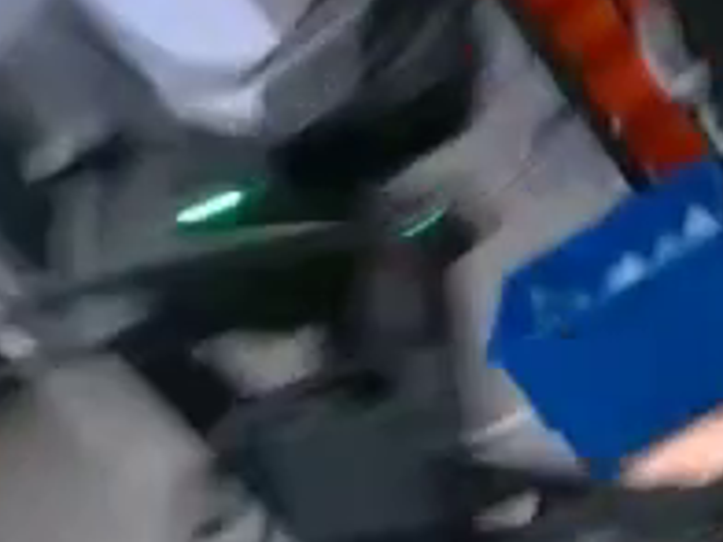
(1) Say whether the point at <651, 289> sits closer to the lens than the point at <433, 296> does.
Solution: No.
(2) Please report the distance between the lens and the point at <569, 274>. Round it.
Solution: Approximately 2.7 meters.
(3) Guess how far the point at <662, 189> is from the lens. Round it.
Solution: Approximately 2.6 meters.
(4) What depth does the camera see the point at <566, 101> at? Round it.
Solution: Approximately 2.8 meters.
(5) I'd like the distance from the camera to the point at <319, 97>. Round it.
Solution: Approximately 0.4 meters.
